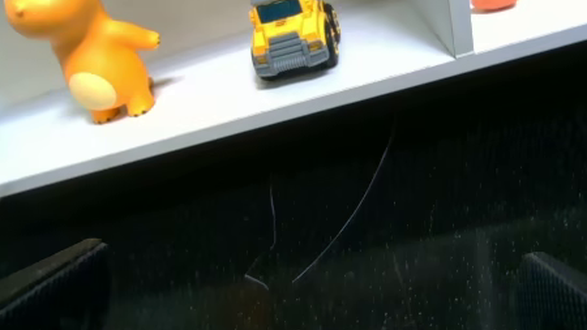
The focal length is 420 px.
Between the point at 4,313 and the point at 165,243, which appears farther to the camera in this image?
the point at 165,243

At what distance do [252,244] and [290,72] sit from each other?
0.457 ft

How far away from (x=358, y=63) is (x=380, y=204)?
10.7 centimetres

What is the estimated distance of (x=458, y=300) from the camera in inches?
9.54

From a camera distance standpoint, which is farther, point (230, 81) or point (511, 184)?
point (230, 81)

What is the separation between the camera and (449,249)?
0.27 metres

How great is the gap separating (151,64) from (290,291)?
31.4 cm

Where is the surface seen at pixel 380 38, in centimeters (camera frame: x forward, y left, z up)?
(33.8, -7.0, 10.3)

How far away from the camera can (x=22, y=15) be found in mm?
284

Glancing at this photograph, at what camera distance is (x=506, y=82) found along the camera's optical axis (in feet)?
1.28

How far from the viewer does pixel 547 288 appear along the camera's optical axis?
87 millimetres

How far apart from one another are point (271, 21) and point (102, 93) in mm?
153

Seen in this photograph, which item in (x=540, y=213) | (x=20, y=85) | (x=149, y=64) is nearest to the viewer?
(x=540, y=213)

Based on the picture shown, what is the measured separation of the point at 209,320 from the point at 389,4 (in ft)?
1.02

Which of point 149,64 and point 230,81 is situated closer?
point 230,81

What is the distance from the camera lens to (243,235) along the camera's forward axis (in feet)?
1.11

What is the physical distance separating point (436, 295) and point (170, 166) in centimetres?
31.0

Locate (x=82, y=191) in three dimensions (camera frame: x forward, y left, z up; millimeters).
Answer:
(474, 237, -29)

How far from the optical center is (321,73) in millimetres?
320

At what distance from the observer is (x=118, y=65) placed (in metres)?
0.34

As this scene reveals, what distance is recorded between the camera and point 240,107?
31.6cm

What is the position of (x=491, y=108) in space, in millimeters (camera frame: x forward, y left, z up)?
(367, -173, 49)

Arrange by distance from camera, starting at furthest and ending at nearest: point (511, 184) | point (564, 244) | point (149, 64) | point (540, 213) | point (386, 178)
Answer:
1. point (149, 64)
2. point (386, 178)
3. point (511, 184)
4. point (540, 213)
5. point (564, 244)
